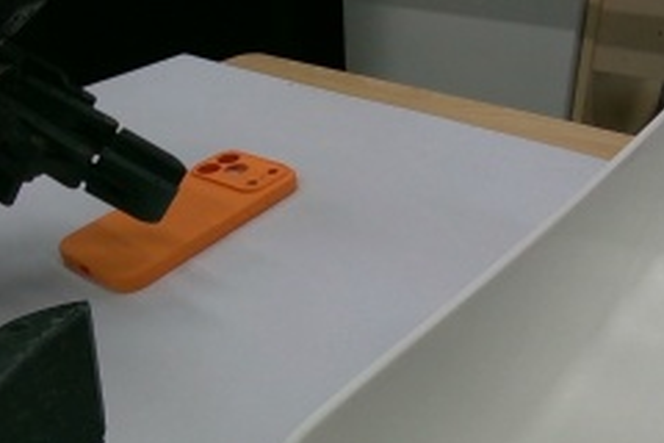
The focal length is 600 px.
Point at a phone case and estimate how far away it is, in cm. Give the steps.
Position in the image: (195, 211)
Edge pixels: (80, 275), (284, 164)
Apparent span = sqrt((284 - 80)^2 + (275 - 164)^2) = 232 px
True span ≈ 15.1 cm
Depth = focal length * true span / apparent span = 600 * 15.1 / 232 = 39.1 cm
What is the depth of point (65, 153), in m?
0.276
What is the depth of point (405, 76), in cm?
172.2
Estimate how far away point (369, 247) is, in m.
0.347
